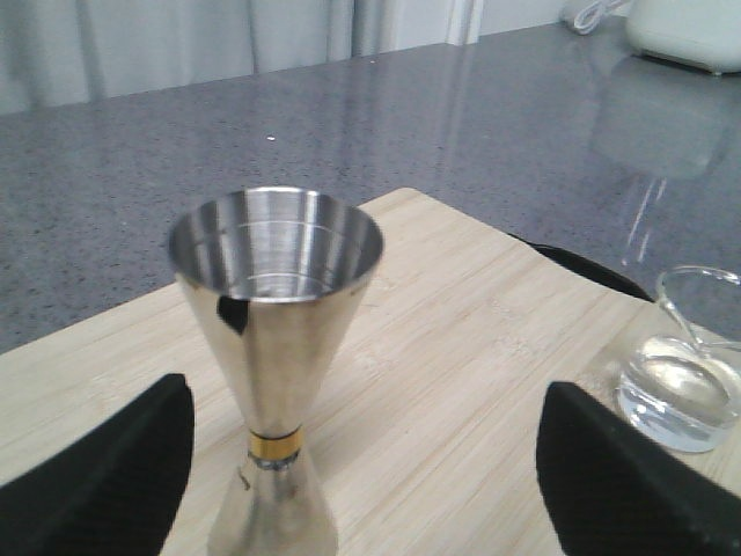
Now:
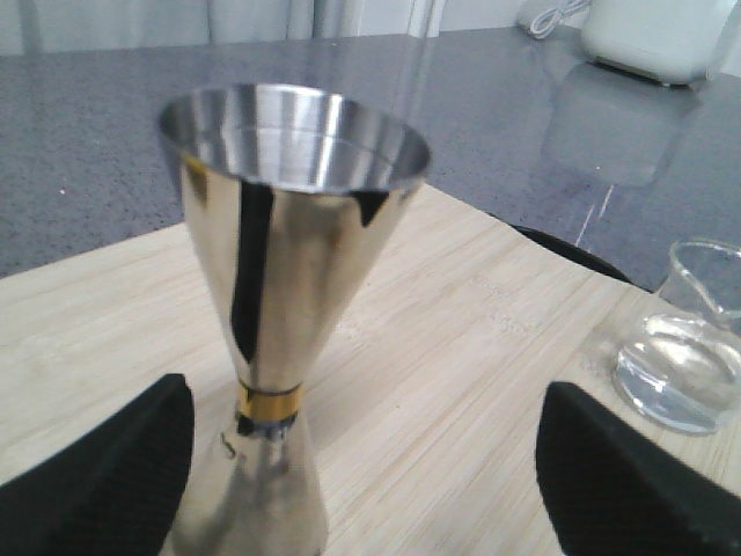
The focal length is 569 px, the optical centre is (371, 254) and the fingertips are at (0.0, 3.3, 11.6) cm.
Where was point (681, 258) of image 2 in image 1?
[672, 288]
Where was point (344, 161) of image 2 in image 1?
[322, 243]
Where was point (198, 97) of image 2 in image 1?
[196, 213]
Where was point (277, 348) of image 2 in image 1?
[272, 406]
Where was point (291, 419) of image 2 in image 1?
[294, 456]
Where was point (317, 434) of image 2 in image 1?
[333, 460]
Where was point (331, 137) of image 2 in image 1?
[310, 224]
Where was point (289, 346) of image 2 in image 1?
[284, 404]
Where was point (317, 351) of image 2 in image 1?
[311, 403]
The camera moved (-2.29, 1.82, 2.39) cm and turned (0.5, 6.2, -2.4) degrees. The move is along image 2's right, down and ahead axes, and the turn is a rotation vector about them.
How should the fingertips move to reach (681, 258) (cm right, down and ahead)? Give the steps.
Match in image 1: (672, 288)
Lens distortion: small
Corrected for the turn = (672, 288) rotated by (-0.5, -6.2, 2.4) degrees = (596, 302)
Disparity in x = 596 - 681 = -85 px
Pixels from centre = 596 - 371 = 225 px
Depth = (focal length * move right - pixels from centre * move ahead) / disparity = (569 * (-2.29) - 225 * 2.39) / (-85) = (-1303.01 - 537.75) / (-85) = -1840.76 / (-85) = 21.7 cm
Right of the camera: about 11.7 cm
Down from the camera: about 0.2 cm
Offset = (right, down, depth) - fingertips = (11.7, 0.2, 21.7) - (0.0, 3.3, 11.6) = (11.7, -3.1, 10.1) cm
Between the fingers? no
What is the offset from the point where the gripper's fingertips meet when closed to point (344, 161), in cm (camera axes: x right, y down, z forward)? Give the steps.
Match in image 1: (322, 243)
Lens distortion: small
Corrected for the turn = (322, 243) rotated by (-0.5, -6.2, 2.4) degrees = (260, 244)
Disparity in x = 260 - 344 = -84 px
Pixels from centre = 260 - 371 = -111 px
Depth = (focal length * move right - pixels from centre * move ahead) / disparity = (569 * (-2.29) - (-111) * 2.39) / (-84) = (-1303.01 - (-265.29)) / (-84) = -1037.72 / (-84) = 12.4 cm
Right of the camera = (x - centre x) * depth / focal length = (344 - 371) * 12.4 / 569 = -0.6 cm
Down from the camera = (y - centre y) * depth / focal length = (161 - 254) * 12.4 / 569 = -2.0 cm
Offset = (right, down, depth) - fingertips = (-0.6, -2.0, 12.4) - (0.0, 3.3, 11.6) = (-0.6, -5.3, 0.8) cm
Between the fingers? no
